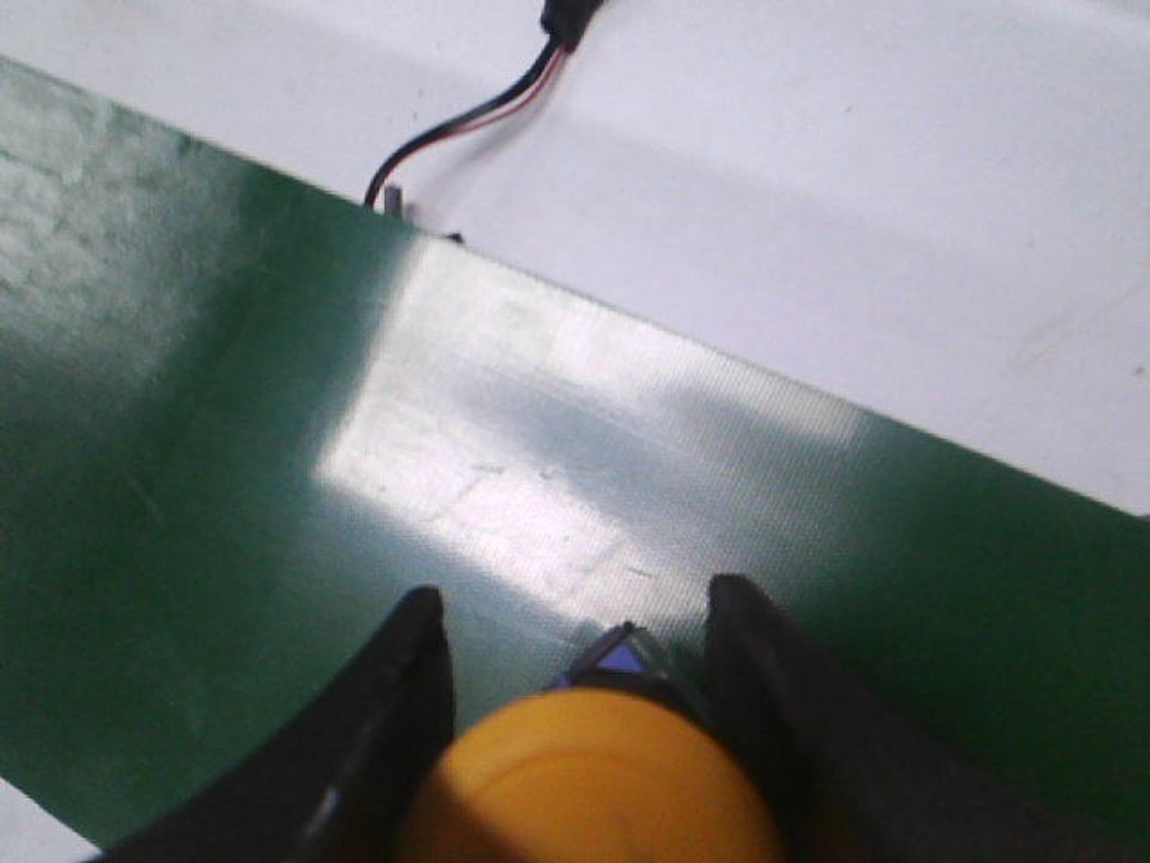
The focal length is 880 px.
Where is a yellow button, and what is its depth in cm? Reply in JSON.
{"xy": [572, 774], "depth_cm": 8.2}
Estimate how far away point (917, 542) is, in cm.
17.0
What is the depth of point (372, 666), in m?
0.091
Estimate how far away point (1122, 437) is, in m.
0.234
